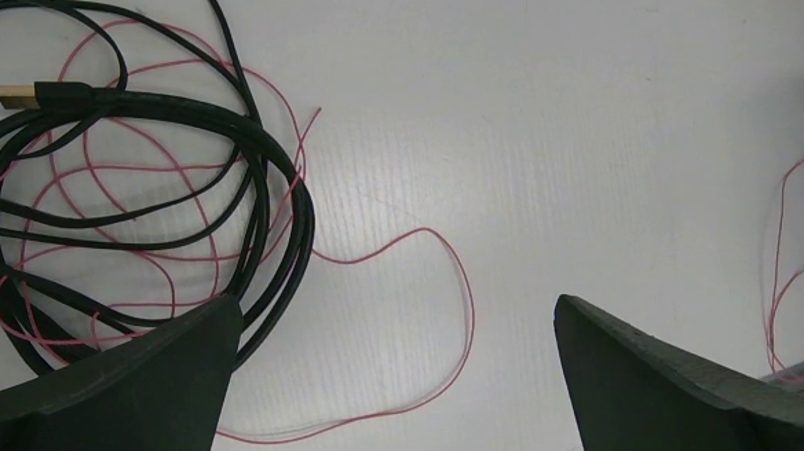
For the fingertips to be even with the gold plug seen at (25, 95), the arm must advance 87 millimetres.
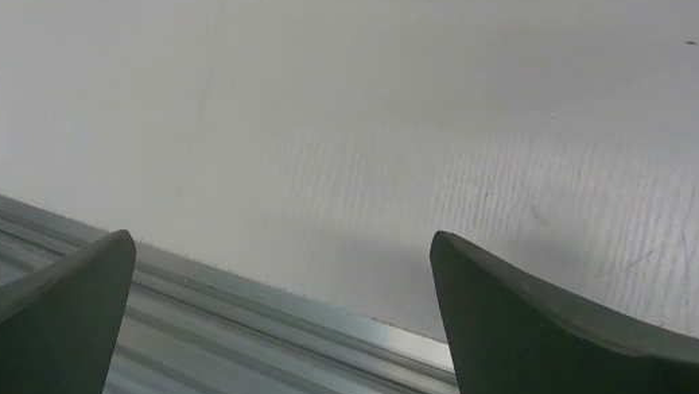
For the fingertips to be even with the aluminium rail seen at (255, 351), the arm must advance 54 millimetres.
